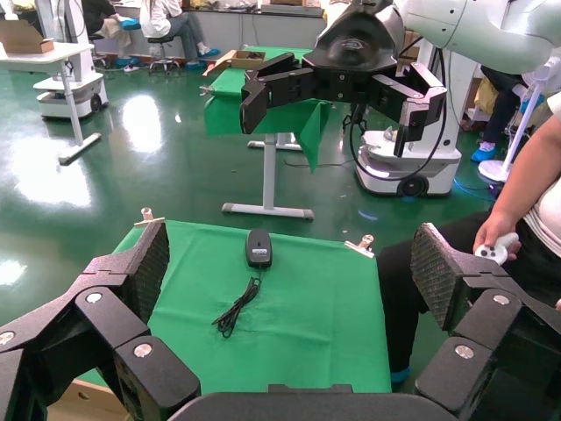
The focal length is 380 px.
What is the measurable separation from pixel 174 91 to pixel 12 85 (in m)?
1.695

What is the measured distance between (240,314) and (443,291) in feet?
2.032

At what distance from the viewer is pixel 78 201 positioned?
219.5cm

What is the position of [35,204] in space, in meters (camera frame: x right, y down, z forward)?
(-1.410, -0.033, 2.132)

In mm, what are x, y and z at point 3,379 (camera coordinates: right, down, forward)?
(-57, 35, 76)

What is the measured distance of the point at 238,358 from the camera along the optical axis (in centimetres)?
63.5

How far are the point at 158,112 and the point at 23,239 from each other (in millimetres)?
1914

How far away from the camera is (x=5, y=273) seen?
167.4 centimetres

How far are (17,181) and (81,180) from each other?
14.98 inches

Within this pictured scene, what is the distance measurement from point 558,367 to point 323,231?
201.3 centimetres

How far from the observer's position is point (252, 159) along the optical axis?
2781 millimetres

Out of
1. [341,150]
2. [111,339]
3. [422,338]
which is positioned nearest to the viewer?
[111,339]

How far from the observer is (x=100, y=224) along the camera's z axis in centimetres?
201.6

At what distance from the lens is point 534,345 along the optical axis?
0.322 feet

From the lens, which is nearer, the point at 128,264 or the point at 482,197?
the point at 128,264

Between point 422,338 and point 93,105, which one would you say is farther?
point 93,105

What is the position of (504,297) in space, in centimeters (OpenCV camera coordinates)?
(6.1, 2.4, 10.5)

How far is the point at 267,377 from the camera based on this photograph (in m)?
0.611

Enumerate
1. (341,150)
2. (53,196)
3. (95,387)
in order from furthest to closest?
1. (341,150)
2. (53,196)
3. (95,387)

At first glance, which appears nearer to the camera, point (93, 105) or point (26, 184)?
point (26, 184)

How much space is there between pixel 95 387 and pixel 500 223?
75.3 cm

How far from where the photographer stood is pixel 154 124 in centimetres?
323.0

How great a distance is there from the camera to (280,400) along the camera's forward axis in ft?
0.228
